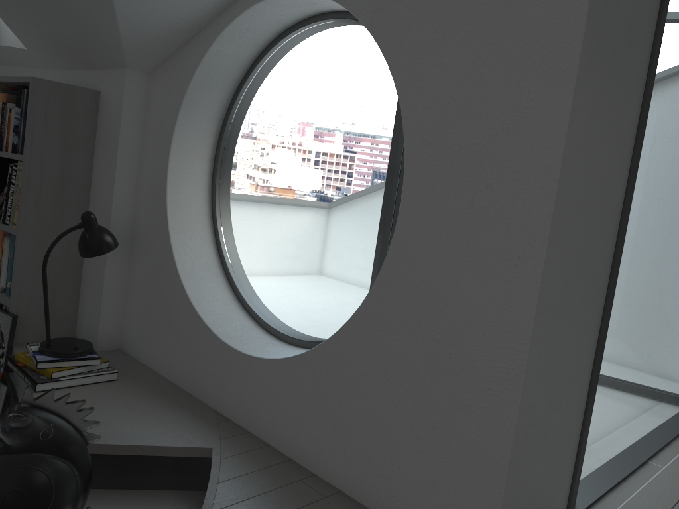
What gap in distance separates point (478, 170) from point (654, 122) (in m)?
24.8

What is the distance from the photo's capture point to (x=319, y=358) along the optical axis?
7.01 ft

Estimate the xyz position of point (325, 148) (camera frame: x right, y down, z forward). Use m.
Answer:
(-0.77, -4.74, 31.62)

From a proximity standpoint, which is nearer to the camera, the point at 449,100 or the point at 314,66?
the point at 449,100

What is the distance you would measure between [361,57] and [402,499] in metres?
31.1

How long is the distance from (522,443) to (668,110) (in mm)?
25024

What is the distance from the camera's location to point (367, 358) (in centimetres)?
198

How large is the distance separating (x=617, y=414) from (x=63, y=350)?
2890mm

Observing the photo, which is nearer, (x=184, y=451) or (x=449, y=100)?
(x=449, y=100)

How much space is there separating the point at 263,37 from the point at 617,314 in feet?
79.1

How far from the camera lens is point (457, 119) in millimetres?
1766

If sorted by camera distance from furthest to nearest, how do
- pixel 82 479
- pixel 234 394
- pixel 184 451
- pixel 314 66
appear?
pixel 314 66 > pixel 234 394 > pixel 184 451 > pixel 82 479

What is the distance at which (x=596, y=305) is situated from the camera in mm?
1908

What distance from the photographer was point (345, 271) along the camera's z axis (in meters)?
22.3

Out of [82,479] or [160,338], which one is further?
[160,338]

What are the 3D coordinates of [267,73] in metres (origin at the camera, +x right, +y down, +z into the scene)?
(-2.31, -5.23, 18.84)

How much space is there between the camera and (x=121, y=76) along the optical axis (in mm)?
2998

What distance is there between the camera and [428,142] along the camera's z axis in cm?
183

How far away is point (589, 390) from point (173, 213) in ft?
6.62

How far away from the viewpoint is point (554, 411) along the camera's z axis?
70.7 inches

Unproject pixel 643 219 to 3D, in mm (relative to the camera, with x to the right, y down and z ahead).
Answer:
(12092, -683, 23377)

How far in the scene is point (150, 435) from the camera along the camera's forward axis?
2.25 m

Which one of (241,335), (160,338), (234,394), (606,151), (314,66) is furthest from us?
(314,66)
